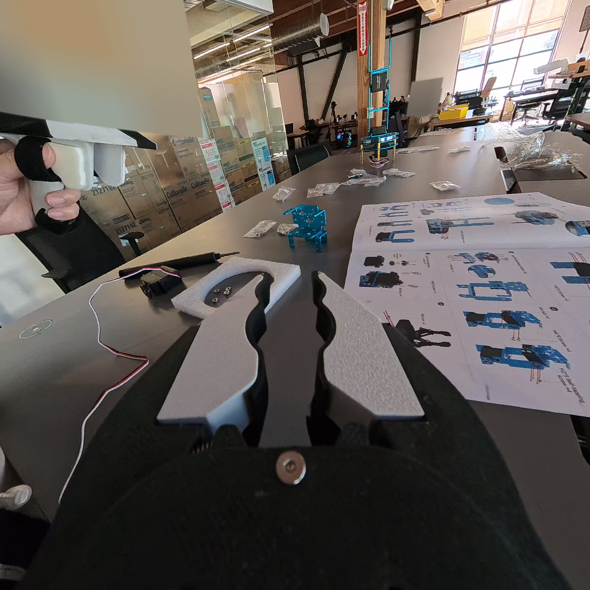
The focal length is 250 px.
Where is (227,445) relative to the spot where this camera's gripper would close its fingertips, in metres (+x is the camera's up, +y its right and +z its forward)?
(-0.048, -0.014, -0.096)

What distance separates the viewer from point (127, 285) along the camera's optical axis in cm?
38.3

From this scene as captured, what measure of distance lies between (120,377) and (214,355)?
208 mm

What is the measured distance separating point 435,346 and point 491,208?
1.020 feet

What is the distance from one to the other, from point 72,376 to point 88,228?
2.167 meters

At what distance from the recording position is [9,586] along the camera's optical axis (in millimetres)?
124

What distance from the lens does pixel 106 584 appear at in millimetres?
37

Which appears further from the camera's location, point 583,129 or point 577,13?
point 577,13

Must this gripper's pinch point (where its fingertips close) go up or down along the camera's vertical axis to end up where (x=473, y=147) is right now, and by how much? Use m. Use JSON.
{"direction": "up", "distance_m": 0.441}

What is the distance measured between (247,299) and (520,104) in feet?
23.586

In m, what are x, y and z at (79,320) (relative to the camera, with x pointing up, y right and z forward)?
(-0.033, -0.279, 0.320)

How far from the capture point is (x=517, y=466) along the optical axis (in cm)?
13.1

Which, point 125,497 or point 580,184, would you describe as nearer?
point 125,497

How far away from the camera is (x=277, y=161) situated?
4166 mm

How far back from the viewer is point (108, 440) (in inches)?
2.30

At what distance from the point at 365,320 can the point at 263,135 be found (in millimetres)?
4440

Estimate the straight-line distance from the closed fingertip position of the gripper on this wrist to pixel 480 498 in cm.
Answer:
12.3

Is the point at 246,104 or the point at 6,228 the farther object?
the point at 246,104

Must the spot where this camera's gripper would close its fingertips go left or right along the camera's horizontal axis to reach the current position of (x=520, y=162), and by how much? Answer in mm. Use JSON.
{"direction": "right", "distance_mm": 491}

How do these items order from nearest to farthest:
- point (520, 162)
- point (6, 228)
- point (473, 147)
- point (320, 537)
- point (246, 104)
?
point (320, 537) < point (6, 228) < point (520, 162) < point (473, 147) < point (246, 104)

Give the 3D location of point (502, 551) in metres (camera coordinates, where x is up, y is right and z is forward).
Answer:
(-0.041, 0.034, 0.040)

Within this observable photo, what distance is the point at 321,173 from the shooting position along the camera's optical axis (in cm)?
82.3

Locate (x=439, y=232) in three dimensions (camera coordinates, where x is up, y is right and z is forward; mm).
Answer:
(84, 193, 332)

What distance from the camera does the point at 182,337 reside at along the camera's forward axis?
0.088m

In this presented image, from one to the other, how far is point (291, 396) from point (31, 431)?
8.29 inches

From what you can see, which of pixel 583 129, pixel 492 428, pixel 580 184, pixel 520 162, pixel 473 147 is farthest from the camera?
pixel 583 129

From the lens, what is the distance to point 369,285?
0.279m
